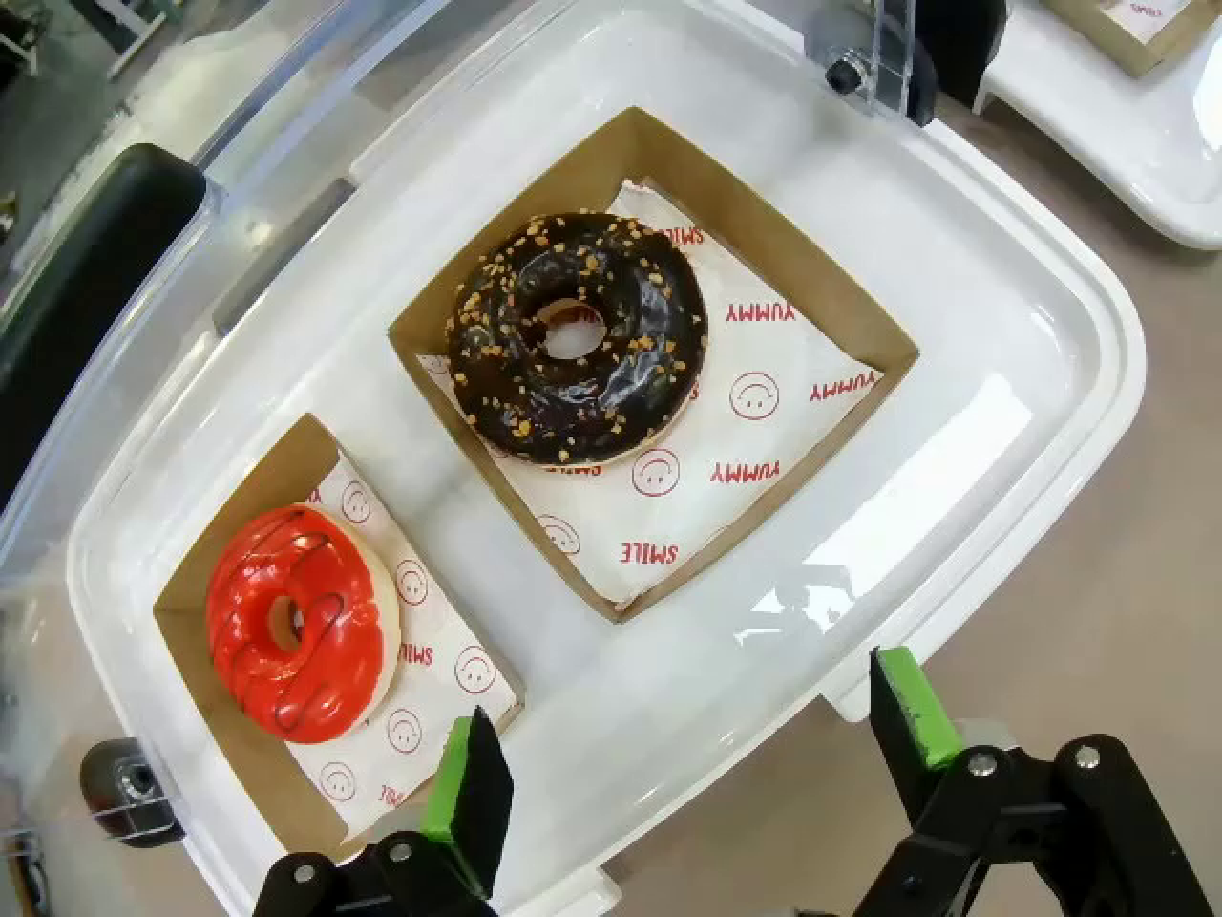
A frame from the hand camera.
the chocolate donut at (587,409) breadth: 8.9 centimeters
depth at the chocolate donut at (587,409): 22.4 centimeters
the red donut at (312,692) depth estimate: 23.4 centimeters
